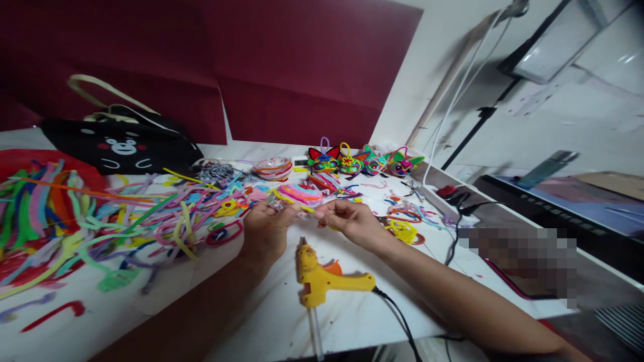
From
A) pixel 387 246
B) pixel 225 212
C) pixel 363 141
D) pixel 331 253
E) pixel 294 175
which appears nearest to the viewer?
pixel 387 246

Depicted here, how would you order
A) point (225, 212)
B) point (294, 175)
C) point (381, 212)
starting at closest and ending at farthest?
point (225, 212)
point (381, 212)
point (294, 175)

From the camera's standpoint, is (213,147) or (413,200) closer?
(413,200)

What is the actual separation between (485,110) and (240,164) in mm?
872

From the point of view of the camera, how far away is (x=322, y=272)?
239 mm

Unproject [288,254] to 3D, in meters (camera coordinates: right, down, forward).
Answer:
(-0.071, 0.170, 0.283)

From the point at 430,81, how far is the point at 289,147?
1.784 feet

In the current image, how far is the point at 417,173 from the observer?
2.013 feet

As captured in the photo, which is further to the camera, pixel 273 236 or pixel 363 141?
pixel 363 141

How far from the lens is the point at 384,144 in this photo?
0.639 m

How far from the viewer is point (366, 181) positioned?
0.552 metres

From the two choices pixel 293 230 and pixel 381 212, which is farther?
pixel 381 212

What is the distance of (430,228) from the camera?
378 millimetres

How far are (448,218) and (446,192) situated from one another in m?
0.102

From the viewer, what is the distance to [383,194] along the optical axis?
489 millimetres

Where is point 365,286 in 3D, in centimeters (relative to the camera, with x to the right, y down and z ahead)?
(5.6, 20.3, 23.2)

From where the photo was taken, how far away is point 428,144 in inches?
24.82

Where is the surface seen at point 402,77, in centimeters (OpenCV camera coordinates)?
(23.5, -44.0, 49.4)

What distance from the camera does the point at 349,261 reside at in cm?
28.2

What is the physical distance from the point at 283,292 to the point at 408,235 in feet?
0.846

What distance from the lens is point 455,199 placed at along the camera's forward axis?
43.1 cm

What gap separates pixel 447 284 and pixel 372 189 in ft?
1.154

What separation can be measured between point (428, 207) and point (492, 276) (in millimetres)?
214
